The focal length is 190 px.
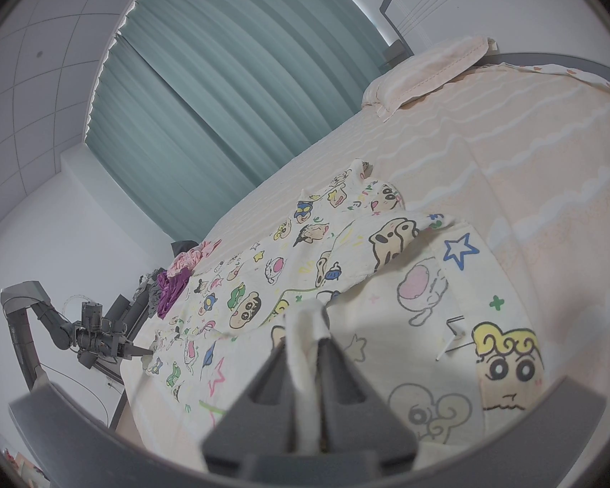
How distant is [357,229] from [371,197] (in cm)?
6.8

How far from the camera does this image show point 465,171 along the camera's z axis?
138mm

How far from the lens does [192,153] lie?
5.013 ft

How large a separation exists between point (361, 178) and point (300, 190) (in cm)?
23.5

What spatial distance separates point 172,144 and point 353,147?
195.2cm

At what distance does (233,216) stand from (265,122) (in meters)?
0.859

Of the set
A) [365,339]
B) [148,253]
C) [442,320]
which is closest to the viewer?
[442,320]

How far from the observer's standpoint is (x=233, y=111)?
1260 millimetres

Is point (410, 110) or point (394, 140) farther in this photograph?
point (410, 110)

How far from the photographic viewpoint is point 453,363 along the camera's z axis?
6.5 cm

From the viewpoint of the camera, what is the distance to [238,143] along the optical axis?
1442mm

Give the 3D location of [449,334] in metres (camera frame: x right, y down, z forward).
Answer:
(0.075, 0.048, 0.077)

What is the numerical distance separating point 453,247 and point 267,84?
1.617 metres

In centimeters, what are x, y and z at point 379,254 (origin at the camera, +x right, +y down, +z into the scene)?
(5.5, 0.8, 13.1)

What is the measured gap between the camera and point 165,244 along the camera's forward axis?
233.3 cm

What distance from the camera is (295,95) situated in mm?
1154

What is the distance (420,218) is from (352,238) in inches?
2.46

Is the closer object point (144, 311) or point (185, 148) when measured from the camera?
point (185, 148)

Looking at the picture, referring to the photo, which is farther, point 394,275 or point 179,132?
point 179,132

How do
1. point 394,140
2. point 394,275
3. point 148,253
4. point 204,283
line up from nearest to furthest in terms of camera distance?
point 394,275, point 394,140, point 204,283, point 148,253

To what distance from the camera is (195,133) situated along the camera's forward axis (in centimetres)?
139.4

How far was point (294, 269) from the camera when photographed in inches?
8.70

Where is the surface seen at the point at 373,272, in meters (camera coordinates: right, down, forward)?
(0.050, 0.021, 0.131)
